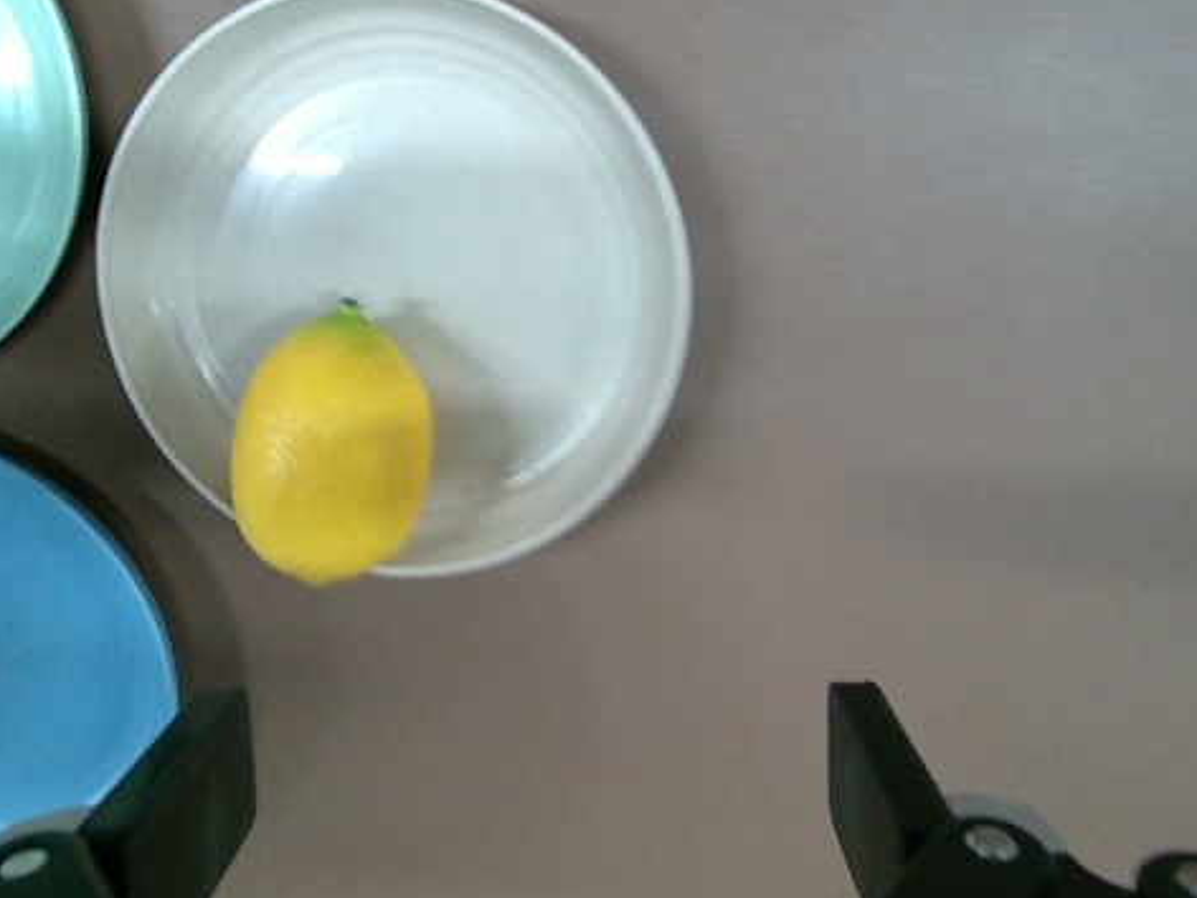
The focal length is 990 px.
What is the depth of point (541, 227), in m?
0.34
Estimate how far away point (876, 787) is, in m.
0.12
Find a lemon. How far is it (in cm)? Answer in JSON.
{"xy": [333, 427], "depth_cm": 29.5}
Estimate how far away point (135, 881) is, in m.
0.11
